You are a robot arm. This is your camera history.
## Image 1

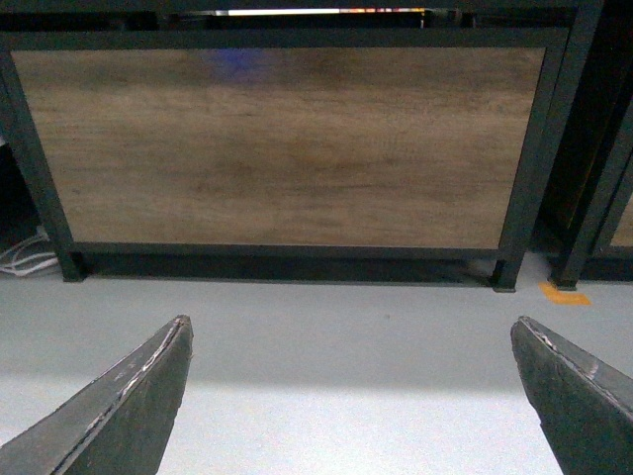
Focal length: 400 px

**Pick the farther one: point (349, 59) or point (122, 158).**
Point (122, 158)

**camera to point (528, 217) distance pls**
0.842 m

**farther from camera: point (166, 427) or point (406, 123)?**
Point (406, 123)

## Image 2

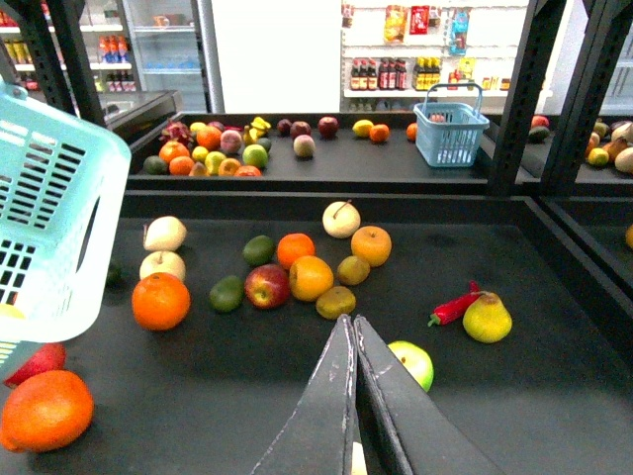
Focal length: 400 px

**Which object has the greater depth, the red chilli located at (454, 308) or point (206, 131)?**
Point (206, 131)

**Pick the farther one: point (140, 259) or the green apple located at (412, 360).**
Point (140, 259)

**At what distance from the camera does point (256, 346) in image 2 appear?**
0.650 m

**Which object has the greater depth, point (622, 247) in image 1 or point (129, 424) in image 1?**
Point (622, 247) in image 1

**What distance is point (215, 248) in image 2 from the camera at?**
0.905 m

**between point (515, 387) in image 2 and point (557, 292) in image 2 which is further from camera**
Point (557, 292) in image 2

